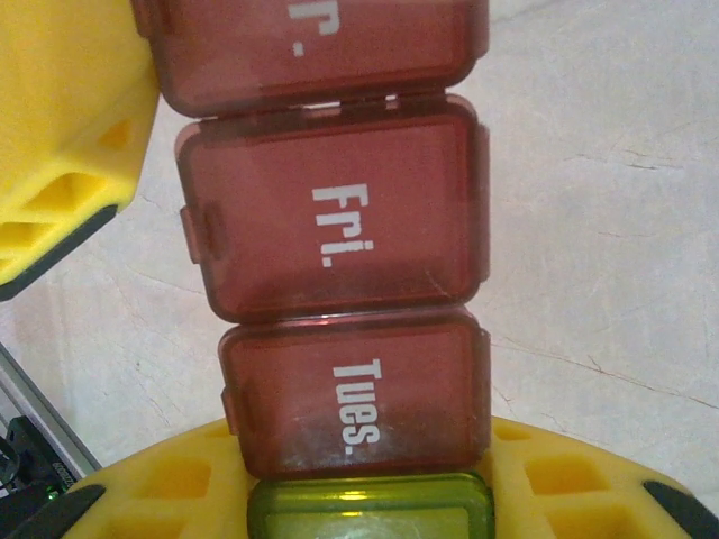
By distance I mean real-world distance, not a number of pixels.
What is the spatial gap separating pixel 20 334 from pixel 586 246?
1.557ft

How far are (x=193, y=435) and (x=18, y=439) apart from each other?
1.375 feet

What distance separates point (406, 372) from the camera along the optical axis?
0.212 feet

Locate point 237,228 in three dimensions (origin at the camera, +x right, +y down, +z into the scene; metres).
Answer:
(-0.016, -0.006, 0.062)

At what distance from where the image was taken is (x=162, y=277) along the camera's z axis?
0.305 m

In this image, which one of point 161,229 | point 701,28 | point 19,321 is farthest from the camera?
point 19,321

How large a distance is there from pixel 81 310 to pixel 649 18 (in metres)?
0.405

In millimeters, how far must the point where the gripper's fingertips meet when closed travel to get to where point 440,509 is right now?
28

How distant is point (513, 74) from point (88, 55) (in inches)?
7.01

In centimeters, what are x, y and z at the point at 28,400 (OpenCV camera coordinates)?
(-29.4, 11.7, 39.4)

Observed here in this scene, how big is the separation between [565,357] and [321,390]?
14.7 cm

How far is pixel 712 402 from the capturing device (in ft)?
0.510

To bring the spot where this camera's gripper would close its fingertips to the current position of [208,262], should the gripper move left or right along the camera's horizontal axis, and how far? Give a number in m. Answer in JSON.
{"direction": "left", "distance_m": 0.023}

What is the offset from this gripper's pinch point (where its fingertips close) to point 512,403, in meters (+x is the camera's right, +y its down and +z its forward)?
(0.067, 0.022, 0.097)

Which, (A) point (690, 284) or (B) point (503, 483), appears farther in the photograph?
(A) point (690, 284)

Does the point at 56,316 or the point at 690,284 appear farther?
the point at 56,316

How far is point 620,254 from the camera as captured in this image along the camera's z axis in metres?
0.169

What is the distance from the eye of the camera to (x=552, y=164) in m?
0.181

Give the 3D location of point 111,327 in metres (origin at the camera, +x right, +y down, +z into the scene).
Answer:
(-0.185, 0.043, 0.335)

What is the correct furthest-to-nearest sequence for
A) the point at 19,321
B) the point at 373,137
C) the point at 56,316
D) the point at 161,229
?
the point at 19,321, the point at 56,316, the point at 161,229, the point at 373,137

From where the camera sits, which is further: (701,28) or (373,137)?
(701,28)

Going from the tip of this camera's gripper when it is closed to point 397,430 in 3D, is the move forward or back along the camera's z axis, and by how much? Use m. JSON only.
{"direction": "back", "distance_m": 0.026}

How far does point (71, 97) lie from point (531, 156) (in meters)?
0.173

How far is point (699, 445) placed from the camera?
0.158 meters

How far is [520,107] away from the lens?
0.615 feet

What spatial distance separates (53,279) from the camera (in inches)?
14.92

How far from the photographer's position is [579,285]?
0.177m
